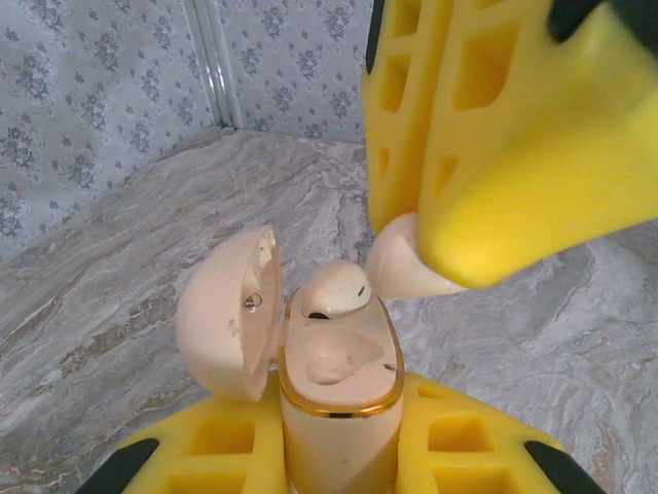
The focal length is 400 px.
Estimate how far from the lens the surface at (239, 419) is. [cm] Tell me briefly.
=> The range from the camera to the surface at (239, 419) is 6.7 cm.
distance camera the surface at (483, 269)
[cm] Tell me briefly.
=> The z-distance from the camera to the surface at (483, 269) is 6.1 cm.
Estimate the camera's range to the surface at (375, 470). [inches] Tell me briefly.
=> The range from the camera to the surface at (375, 470) is 2.5 in.
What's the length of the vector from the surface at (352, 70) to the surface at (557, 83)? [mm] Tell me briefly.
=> The real-world distance between the surface at (352, 70) and the surface at (557, 83) is approximately 688 mm.
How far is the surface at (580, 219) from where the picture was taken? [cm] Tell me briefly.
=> The depth of the surface at (580, 219) is 5.0 cm.
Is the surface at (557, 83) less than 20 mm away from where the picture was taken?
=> No
